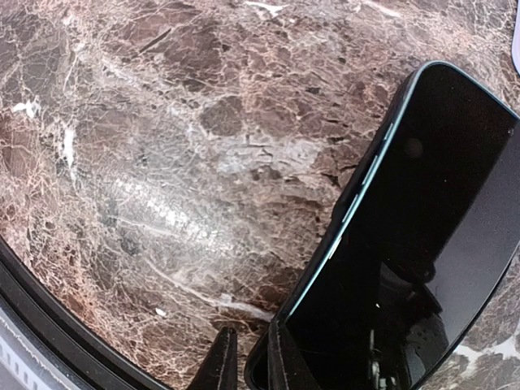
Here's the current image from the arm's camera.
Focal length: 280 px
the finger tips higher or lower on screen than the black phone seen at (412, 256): Lower.
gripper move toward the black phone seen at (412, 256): 54 millimetres to the right / 33 millimetres up / 4 millimetres forward.
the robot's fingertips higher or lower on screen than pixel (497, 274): Lower.
